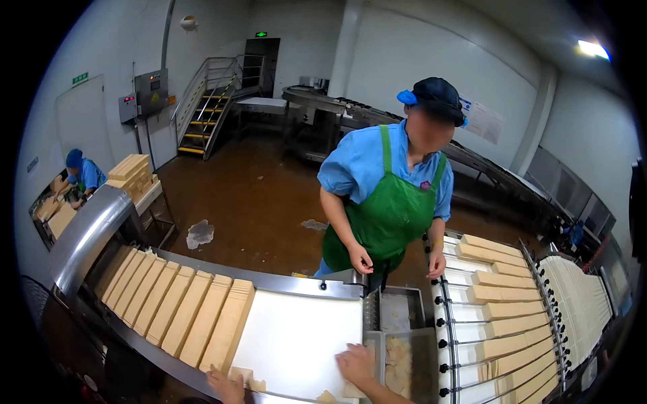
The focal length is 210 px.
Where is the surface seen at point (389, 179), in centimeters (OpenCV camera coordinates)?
(19.3, -10.2, 65.4)

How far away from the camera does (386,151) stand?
645 millimetres

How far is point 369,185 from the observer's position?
65.5 centimetres

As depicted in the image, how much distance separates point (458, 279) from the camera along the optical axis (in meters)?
0.84

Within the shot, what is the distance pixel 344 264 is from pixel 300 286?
24.0 centimetres

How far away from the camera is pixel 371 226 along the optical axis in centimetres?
73.7

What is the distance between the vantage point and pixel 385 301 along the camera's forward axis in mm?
1737

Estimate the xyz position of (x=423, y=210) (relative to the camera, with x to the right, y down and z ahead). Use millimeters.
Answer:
(335, -2, 693)

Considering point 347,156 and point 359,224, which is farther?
point 359,224

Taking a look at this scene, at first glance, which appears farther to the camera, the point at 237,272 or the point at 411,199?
the point at 237,272

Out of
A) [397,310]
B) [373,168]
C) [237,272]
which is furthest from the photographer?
[397,310]

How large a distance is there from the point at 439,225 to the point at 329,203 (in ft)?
1.58

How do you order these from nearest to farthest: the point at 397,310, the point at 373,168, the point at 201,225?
the point at 373,168, the point at 397,310, the point at 201,225

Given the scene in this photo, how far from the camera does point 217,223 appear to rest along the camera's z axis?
2.30 m

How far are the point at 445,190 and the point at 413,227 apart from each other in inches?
7.85

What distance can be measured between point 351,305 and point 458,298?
48.9 cm

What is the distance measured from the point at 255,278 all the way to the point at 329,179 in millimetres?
488

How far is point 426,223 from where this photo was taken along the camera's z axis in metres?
0.72

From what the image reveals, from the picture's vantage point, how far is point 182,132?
10.090 feet

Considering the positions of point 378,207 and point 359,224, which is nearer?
point 378,207

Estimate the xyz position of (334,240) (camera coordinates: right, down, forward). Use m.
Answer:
(0.017, 0.134, 0.924)

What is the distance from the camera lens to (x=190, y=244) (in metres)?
1.87

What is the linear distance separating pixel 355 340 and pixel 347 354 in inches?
5.12
